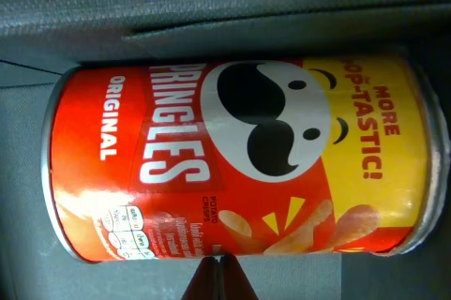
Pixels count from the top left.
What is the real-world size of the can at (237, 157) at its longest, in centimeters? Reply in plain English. The maximum extent of the can at (237, 157) is roughly 11 cm.
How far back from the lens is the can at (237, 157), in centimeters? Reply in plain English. The range from the camera to the can at (237, 157) is 8 cm.
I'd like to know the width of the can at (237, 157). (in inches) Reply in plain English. The estimated width of the can at (237, 157) is 2 in.
